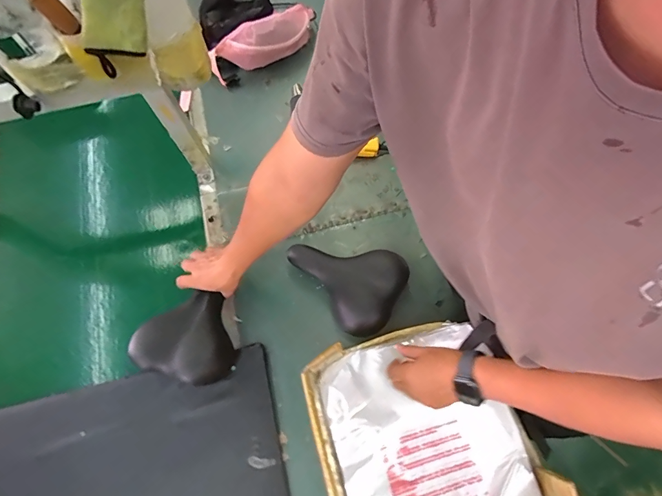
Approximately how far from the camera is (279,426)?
0.714 meters

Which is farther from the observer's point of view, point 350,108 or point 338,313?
point 338,313

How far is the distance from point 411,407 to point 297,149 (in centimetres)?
48.2

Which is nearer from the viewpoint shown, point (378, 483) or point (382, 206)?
point (378, 483)

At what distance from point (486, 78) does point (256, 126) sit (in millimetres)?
822

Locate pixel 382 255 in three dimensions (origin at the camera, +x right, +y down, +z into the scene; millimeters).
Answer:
(107, 17, 757)

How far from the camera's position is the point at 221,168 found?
36.99 inches

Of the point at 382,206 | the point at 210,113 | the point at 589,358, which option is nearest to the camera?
the point at 589,358

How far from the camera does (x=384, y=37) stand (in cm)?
28.1

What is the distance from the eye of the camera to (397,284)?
2.376 ft

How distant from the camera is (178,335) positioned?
2.320 ft

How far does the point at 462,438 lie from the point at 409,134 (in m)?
0.535

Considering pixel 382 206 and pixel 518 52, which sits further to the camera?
pixel 382 206

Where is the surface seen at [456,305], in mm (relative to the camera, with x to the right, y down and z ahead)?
(268, 123, 779)

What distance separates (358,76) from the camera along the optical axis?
1.074 feet

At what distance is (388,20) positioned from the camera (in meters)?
0.270

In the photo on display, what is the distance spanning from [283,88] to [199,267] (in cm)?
57.7

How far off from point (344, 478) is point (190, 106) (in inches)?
36.96

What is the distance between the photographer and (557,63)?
7.74 inches

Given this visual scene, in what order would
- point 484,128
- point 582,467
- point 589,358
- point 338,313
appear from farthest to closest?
point 582,467
point 338,313
point 589,358
point 484,128

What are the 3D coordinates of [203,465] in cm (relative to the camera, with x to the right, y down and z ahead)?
(-23.1, 39.8, 68.0)

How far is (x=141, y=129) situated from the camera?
5.485 feet

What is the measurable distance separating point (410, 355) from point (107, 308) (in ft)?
3.323
